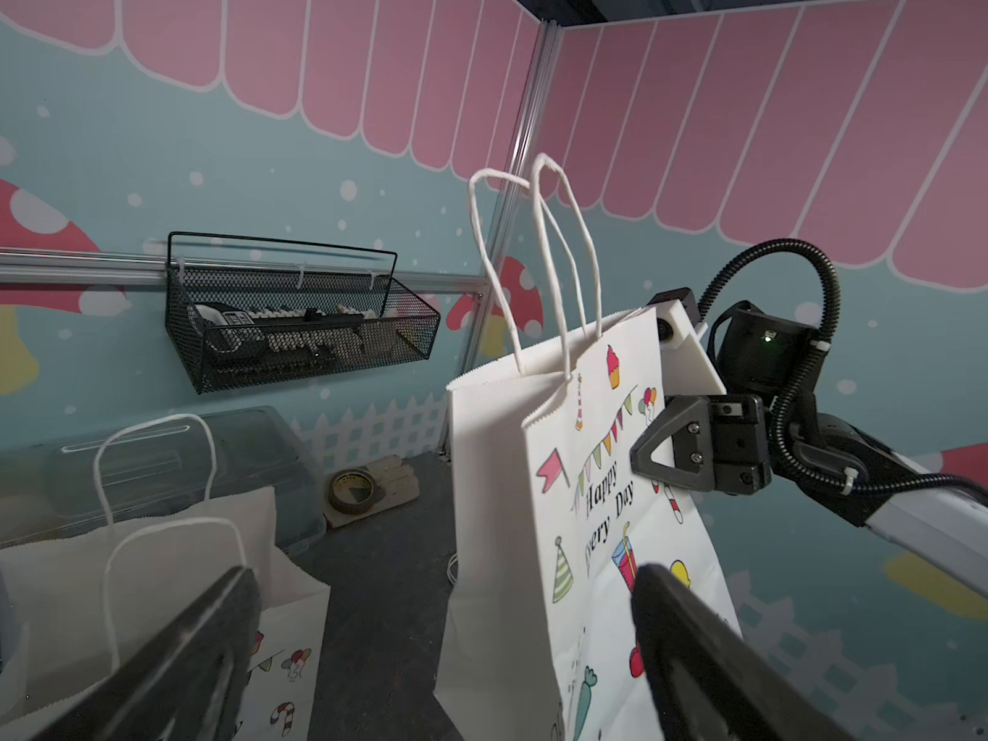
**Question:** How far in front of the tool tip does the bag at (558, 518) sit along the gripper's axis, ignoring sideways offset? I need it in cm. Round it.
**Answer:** Roughly 7 centimeters.

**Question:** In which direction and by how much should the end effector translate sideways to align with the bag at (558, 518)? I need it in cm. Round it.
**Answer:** 5 centimeters right.

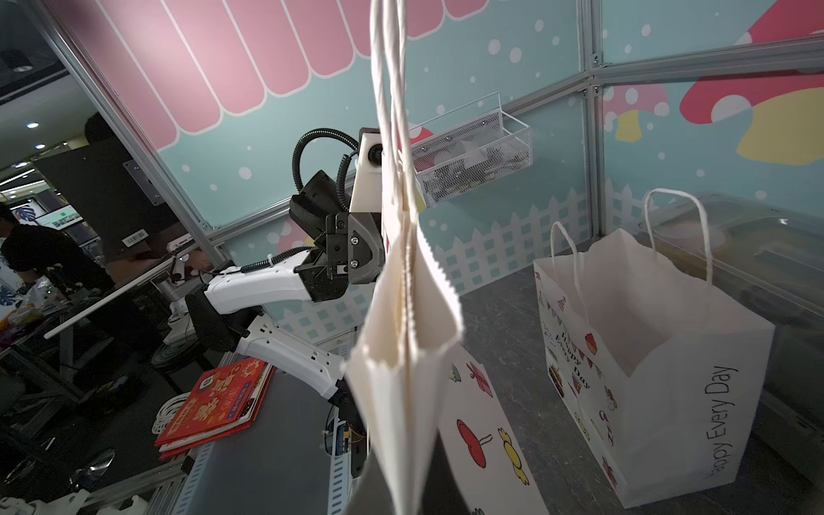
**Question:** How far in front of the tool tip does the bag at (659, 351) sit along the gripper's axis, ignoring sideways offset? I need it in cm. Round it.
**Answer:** Roughly 15 centimeters.

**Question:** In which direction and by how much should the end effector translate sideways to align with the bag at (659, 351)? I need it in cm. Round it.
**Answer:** 25 centimeters right.

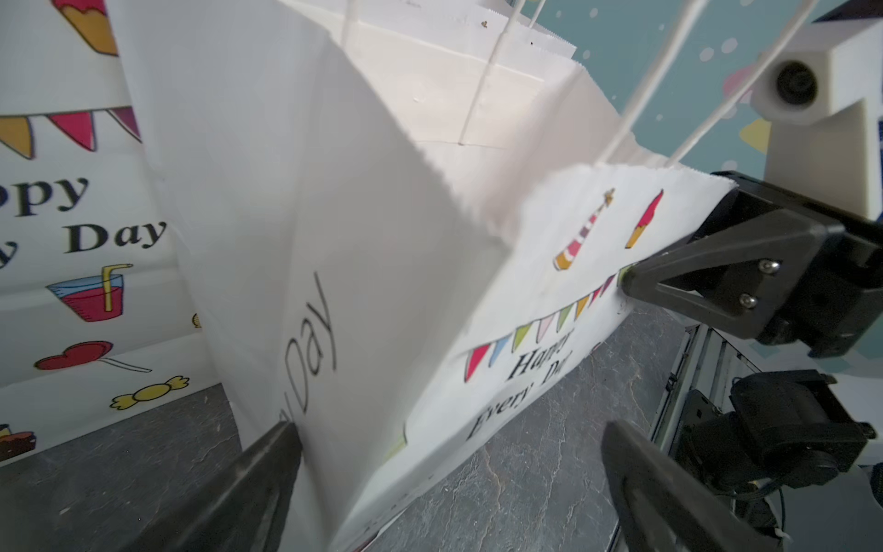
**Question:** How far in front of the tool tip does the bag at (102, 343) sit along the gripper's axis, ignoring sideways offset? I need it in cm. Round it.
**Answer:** Roughly 7 centimeters.

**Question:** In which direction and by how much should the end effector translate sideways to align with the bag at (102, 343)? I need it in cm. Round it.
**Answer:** 18 centimeters left.

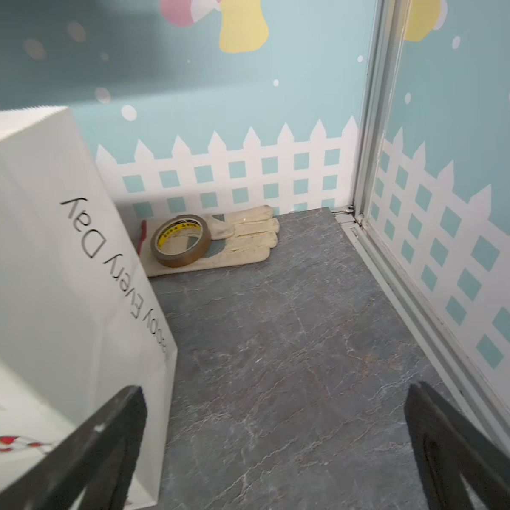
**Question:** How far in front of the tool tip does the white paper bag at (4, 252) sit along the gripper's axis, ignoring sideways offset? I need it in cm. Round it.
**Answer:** Roughly 5 centimeters.

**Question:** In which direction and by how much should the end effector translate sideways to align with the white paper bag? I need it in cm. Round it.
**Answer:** 13 centimeters left.

